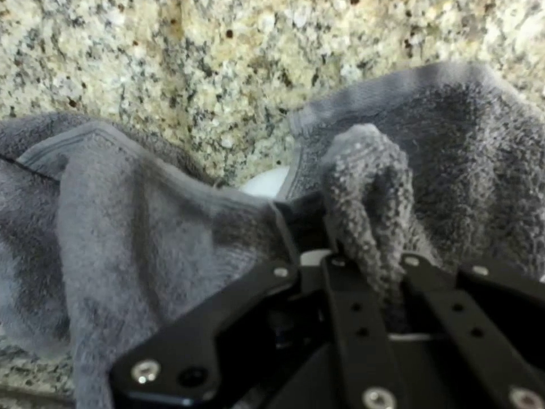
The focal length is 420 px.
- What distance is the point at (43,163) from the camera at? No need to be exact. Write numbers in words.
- Two hundred eighty-nine millimetres.
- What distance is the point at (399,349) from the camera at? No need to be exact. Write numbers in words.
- Ninety-three millimetres.
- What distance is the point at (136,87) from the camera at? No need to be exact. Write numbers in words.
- Two hundred seventy millimetres.
